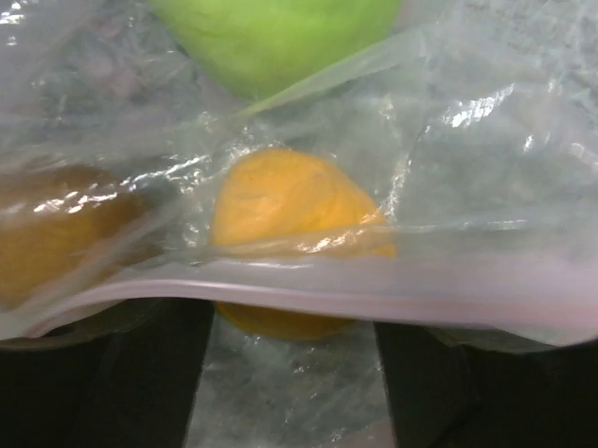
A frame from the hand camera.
Query: Could you estimate how far the surface at [95, 116] is from the camera? Tell me briefly.
Result: The range from the camera to the surface at [95, 116] is 15.8 cm.
Query: The surface at [272, 91]: more than 7 cm from the lens or not? Return a boolean.
Result: true
Query: distance from the surface at [63, 222] to the surface at [272, 91]? Tell me briefly.
Result: Between the surface at [63, 222] and the surface at [272, 91], the distance is 9.2 cm.
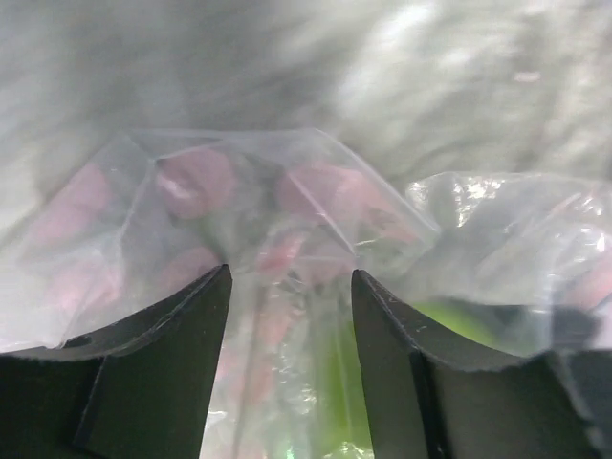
Query: Could you estimate how far the surface at [148, 42] is from the camera? Tell me briefly.
Result: The range from the camera to the surface at [148, 42] is 9.7 cm.
Query: The surface at [461, 113]: more than 7 cm from the lens or not? Return a boolean.
Result: true
Query: distance from the surface at [425, 79] to the surface at [507, 79]? Tell me briefly.
Result: Between the surface at [425, 79] and the surface at [507, 79], the distance is 4.6 cm.
